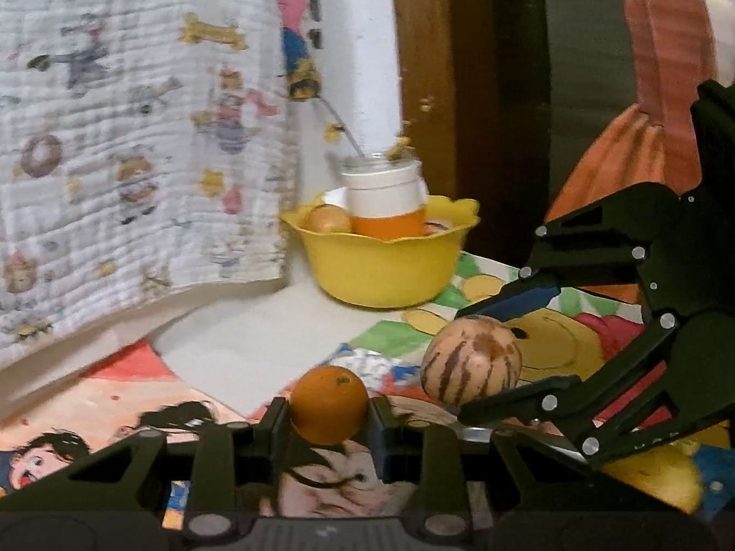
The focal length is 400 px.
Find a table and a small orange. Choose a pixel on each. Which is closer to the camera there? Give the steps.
Table: pixel (237, 347), depth ≈ 39.6 cm
Small orange: pixel (330, 404), depth ≈ 15.9 cm
Compare the depths: 15.9 < 39.6
Closer to the camera: small orange
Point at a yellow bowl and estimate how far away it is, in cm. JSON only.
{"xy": [381, 271], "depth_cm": 39.2}
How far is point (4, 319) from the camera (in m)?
0.229
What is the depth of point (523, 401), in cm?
15.9
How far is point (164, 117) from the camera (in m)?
0.301
